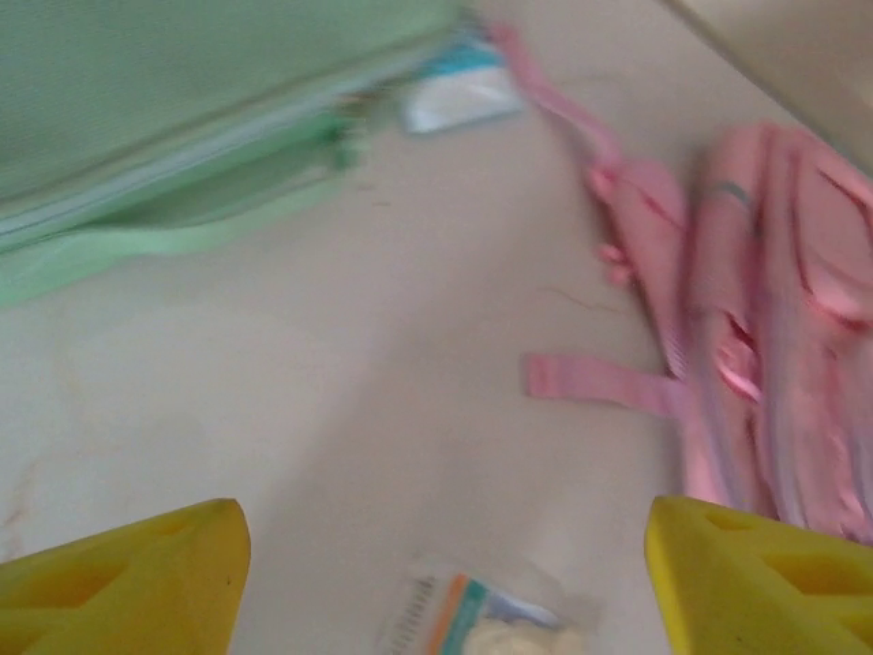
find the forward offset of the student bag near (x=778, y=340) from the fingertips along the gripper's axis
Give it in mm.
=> 232 millimeters
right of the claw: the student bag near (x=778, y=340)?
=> Yep
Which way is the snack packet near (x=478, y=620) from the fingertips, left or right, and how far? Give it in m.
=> Right: 0.019 meters
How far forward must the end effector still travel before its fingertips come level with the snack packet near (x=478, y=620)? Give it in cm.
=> 11.3 centimeters
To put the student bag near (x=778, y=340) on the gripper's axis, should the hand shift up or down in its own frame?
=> Down
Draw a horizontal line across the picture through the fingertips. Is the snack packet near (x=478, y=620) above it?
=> Nope
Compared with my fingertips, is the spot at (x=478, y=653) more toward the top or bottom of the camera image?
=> Bottom
